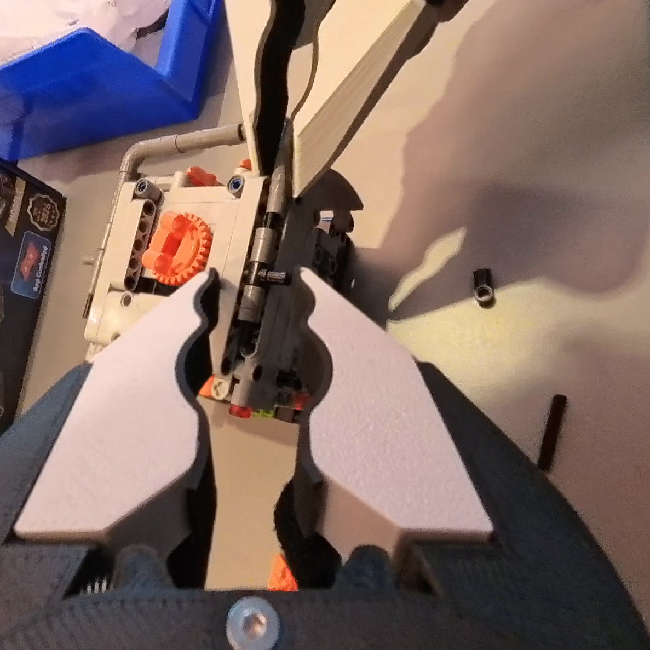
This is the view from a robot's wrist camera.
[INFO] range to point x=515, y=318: 0.215 m
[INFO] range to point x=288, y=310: 0.162 m
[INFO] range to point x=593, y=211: 0.214 m
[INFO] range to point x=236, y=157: 0.295 m
